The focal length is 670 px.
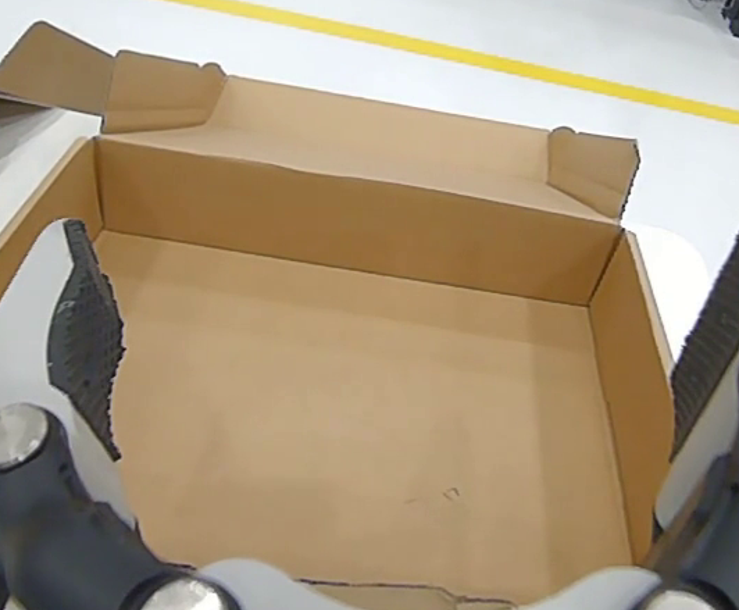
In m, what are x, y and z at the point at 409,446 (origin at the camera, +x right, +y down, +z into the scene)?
(0.016, 0.070, 0.352)

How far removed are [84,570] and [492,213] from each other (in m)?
0.337

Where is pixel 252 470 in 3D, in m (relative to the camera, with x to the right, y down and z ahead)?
(-0.058, 0.076, 0.335)

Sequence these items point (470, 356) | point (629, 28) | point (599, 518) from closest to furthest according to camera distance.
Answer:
1. point (599, 518)
2. point (470, 356)
3. point (629, 28)

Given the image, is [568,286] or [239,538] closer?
[239,538]

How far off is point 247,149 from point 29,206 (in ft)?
0.385

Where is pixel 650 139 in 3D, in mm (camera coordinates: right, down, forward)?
(784, -464, 1806)

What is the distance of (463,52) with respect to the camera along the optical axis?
77.34 inches

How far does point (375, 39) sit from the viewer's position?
1.941 metres

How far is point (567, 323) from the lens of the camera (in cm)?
41.7

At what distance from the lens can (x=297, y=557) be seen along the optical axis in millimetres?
312

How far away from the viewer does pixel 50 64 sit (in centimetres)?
45.4

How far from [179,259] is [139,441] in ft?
0.389

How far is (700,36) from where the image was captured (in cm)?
224.9

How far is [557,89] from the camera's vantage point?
1891mm

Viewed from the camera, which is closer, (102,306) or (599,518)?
(102,306)

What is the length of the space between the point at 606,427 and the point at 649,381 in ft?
0.156

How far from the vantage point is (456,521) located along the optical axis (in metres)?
0.329

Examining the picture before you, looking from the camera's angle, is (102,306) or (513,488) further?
(513,488)

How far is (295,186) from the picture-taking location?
390 mm

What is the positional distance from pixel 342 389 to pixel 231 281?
9.9cm

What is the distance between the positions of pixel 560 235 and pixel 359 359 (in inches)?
5.46

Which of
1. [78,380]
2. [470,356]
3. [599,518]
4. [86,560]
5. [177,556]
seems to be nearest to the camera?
[86,560]
